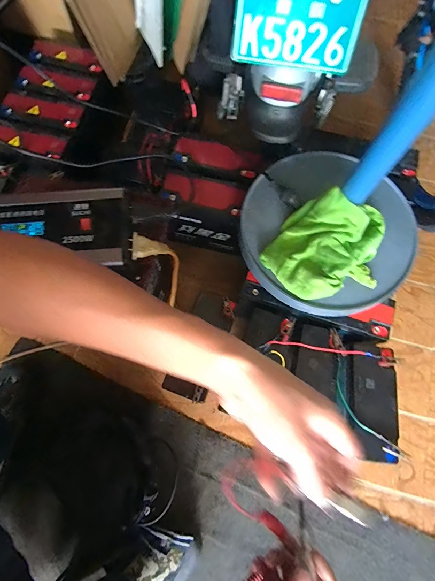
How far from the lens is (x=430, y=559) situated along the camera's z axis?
538mm

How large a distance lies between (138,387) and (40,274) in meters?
0.46

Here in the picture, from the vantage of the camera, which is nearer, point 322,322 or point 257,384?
point 257,384

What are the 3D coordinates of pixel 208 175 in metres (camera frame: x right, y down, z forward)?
(-0.018, -0.231, 0.598)

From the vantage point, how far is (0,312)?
0.22m

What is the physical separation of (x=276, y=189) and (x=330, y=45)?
201mm

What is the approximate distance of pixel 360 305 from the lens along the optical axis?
47.9 cm

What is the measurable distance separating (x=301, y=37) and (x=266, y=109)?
0.10 meters

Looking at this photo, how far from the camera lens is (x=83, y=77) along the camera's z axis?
24.74 inches

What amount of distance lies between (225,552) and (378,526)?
0.28m

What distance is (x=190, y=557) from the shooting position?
0.51 meters

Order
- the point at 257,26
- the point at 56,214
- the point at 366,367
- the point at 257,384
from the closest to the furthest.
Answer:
the point at 257,384
the point at 56,214
the point at 257,26
the point at 366,367

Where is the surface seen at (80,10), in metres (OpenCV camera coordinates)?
(-0.238, -0.485, 0.519)

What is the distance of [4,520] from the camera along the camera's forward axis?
0.53m

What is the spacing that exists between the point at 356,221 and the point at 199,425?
0.47 m

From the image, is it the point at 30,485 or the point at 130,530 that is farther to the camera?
the point at 30,485

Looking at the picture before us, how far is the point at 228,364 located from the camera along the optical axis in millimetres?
228

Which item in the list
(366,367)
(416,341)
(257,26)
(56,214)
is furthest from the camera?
(416,341)

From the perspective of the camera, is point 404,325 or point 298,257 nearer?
point 298,257

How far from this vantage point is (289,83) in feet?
1.49

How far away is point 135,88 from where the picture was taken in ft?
2.39

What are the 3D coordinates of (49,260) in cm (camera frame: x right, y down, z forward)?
(-12.5, -2.2, 22.2)

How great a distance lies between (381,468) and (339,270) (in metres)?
0.43
